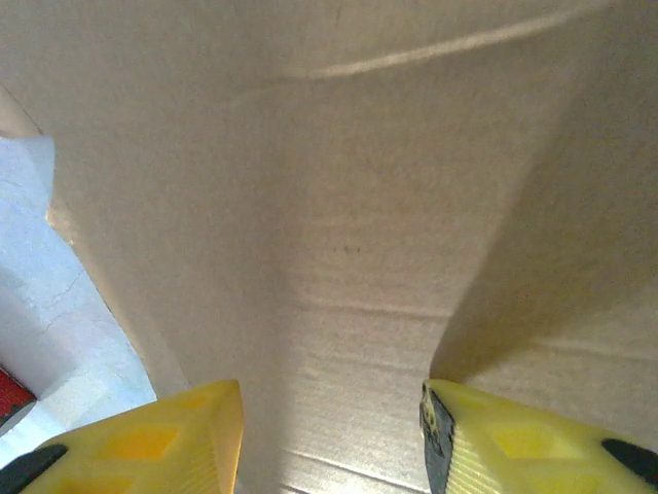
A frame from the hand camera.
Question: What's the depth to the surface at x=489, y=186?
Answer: 0.061 meters

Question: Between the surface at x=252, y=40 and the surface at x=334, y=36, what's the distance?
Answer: 0.015 meters

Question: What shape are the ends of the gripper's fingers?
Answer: They are wedge-shaped, with flat, blunt tips.

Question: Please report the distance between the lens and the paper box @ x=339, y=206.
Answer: 0.075 meters

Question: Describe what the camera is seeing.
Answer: Creased brown cardboard fills most of the view, with a shadow falling across its right side. Two yellow gripper fingers reach in from the bottom edge. On the left is a pale, whitish-blue surface with part of a red and black object on it.

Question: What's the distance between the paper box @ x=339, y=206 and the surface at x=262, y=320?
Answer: 0.047 meters

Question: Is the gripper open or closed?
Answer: The gripper is open, with a gap between its two fingers.

